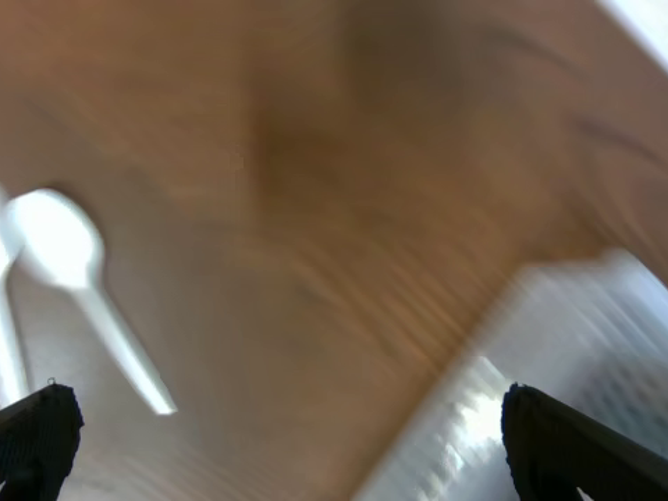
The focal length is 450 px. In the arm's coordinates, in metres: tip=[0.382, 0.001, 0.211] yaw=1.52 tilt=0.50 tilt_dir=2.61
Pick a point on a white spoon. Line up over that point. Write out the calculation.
White spoon: pixel (61, 258)
Going straight down, the gripper lands at: (205, 292)
Offset right in the picture ≈ -0.091 m
Offset up in the picture ≈ 0.023 m
Picture right, in the arm's axes = (cos(yaw), sin(yaw)) = (cos(1.52), sin(1.52)) = (0.051, 0.999)
Picture up, in the arm's axes = (-sin(yaw), cos(yaw)) = (-0.999, 0.051)
Move = offset right * picture right + offset up * picture up = -0.091 * (0.051, 0.999) + 0.023 * (-0.999, 0.051) = (-0.028, -0.090) m
Target = tip + move = (0.382, 0.001) + (-0.028, -0.090) = (0.354, -0.089) m
Distance to move = sqrt((-0.028)^2 + (-0.090)^2) = 0.094 m
Lined up before moving (within 0.02 m)? 0.094 >= 0.02, so no
